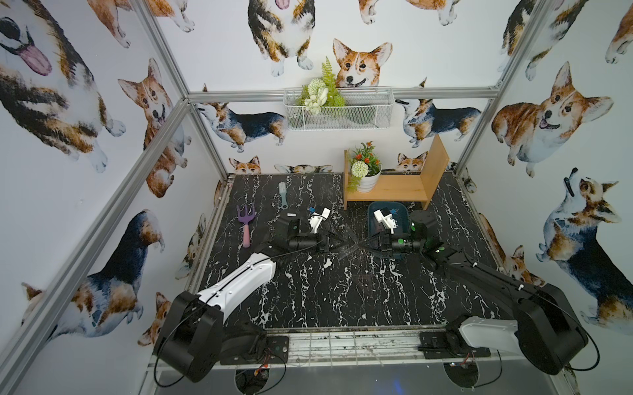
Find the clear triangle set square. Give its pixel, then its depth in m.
(358, 247), 0.981 m
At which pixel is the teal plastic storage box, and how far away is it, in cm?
(399, 209), 101.9 cm
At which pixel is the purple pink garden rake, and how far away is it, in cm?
(247, 218), 107.1 cm
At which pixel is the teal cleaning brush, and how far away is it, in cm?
(282, 187), 117.4 cm
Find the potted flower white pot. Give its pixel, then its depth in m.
(366, 168), 0.941 m
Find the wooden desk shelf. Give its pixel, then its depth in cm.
(422, 187), 109.1 cm
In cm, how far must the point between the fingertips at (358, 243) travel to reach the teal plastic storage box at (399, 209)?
34.4
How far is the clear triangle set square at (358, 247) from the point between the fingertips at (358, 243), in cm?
24.0
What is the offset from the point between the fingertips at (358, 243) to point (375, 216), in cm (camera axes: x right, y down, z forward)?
5.4, -8.0, 2.2
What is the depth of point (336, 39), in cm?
82.8
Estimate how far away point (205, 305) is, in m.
0.444
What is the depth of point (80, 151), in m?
0.541
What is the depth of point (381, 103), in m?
0.961
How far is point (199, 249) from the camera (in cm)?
103.4
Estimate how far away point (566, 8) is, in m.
0.702
